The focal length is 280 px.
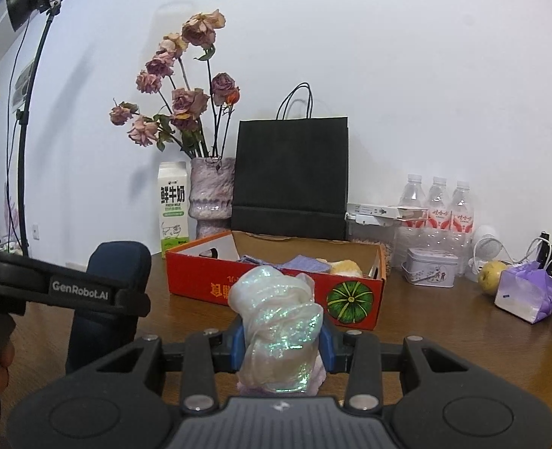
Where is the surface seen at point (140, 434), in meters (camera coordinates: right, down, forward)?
(-0.027, 0.039, 0.038)

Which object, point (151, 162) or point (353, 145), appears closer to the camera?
point (353, 145)

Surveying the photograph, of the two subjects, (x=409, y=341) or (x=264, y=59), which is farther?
(x=264, y=59)

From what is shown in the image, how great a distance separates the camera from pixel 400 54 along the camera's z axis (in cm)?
56.2

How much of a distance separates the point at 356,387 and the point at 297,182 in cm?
53.1

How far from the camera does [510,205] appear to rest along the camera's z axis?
51.6 centimetres

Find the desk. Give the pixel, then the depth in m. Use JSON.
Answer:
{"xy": [452, 317], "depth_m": 0.344}

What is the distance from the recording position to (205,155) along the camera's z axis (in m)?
0.638

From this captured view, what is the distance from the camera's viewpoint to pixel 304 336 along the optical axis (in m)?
0.109

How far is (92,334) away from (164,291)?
263 millimetres

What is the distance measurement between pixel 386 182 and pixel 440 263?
0.766ft

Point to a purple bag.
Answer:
(527, 295)

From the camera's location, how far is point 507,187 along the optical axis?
1.690ft

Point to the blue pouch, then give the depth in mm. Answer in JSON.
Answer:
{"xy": [121, 259], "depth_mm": 198}

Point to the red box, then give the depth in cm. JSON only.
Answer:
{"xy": [206, 280], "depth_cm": 39.1}

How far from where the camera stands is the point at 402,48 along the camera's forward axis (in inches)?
21.95

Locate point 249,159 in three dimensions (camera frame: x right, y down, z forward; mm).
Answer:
(-58, -143, 606)

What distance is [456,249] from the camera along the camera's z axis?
21.04 inches

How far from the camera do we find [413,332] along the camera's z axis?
313 millimetres

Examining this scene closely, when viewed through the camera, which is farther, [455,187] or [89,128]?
[89,128]

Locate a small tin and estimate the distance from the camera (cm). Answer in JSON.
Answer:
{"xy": [431, 266], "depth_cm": 48.2}

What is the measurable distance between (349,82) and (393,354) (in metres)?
0.681
